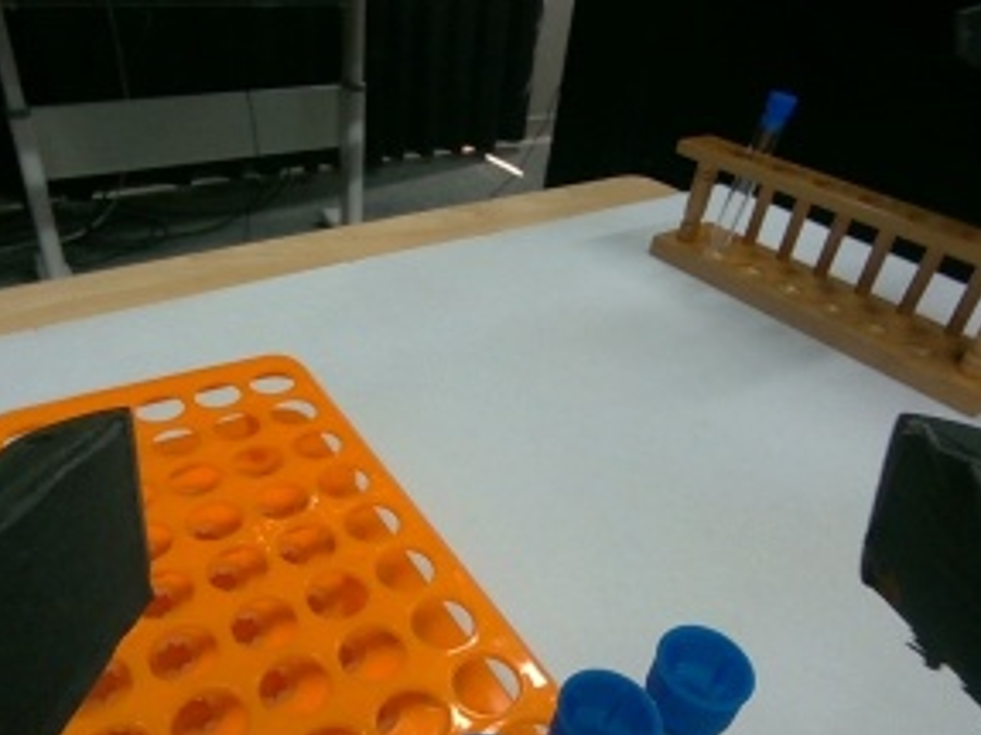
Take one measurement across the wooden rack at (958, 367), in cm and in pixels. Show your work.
True size ≈ 8.9 cm
Edges: (834, 345), (884, 199)
Apparent size = sqrt((884 - 834)^2 + (345 - 199)^2) = 154 px
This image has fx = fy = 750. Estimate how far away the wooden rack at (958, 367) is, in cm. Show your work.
Depth = focal length * true size / apparent size = 750 * 8.9 / 154 = 43.3 cm
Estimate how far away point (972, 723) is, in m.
0.254
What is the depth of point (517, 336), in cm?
44.3
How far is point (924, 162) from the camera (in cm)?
100.8
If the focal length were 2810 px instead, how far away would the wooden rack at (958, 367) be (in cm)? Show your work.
Depth = focal length * true size / apparent size = 2810 * 8.9 / 154 = 162.4 cm
